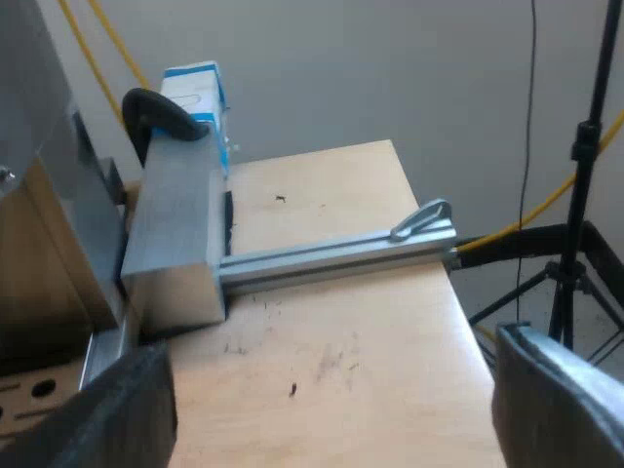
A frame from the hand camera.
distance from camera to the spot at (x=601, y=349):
1.5 m
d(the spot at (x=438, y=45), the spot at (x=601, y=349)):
0.8 m
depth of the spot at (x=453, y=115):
1.4 m
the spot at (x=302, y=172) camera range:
0.8 m
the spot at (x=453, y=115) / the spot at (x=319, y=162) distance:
0.7 m
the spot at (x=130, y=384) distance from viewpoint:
0.1 m
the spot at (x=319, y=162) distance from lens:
0.8 m
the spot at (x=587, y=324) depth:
1.5 m
